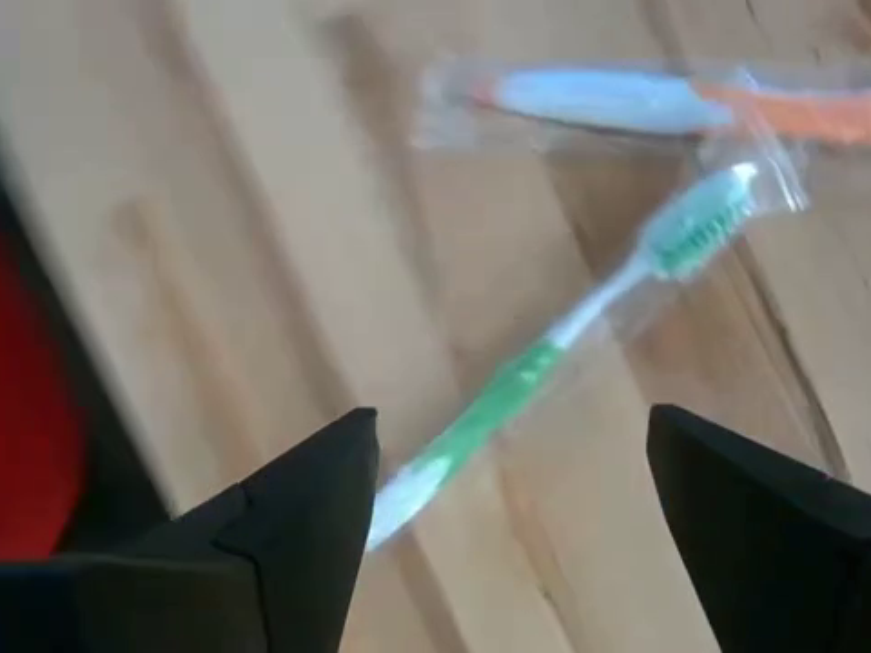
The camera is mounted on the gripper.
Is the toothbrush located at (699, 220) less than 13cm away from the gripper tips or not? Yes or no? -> yes
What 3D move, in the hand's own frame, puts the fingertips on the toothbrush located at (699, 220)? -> right: 4.6cm / up: 2.9cm / forward: 4.7cm
